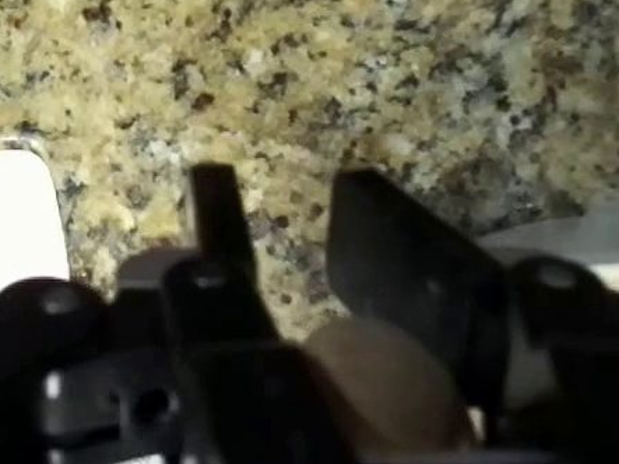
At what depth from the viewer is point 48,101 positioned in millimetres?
354

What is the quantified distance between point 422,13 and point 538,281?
0.203 m

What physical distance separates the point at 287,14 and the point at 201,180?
17.6 cm

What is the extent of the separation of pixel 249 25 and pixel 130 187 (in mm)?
71

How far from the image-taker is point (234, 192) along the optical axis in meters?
0.161

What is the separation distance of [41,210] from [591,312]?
0.900ft

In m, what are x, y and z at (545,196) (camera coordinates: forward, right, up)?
(0.327, 0.069, 0.012)

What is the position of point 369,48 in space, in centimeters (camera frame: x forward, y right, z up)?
(32.7, 1.8, 5.8)

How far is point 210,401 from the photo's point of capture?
99mm

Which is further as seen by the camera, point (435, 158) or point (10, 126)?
point (10, 126)

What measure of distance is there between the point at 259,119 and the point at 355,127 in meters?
0.032

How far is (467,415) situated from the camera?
11.9cm

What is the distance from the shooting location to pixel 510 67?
1.050 ft

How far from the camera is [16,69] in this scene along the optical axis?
0.353m

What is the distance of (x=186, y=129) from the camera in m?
0.345

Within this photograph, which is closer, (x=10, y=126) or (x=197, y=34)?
(x=197, y=34)

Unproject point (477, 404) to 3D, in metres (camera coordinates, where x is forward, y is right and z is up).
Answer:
(0.117, 0.017, -0.018)

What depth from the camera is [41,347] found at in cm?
11.0

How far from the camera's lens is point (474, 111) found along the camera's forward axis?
32.5cm

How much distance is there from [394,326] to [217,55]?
21.2 centimetres
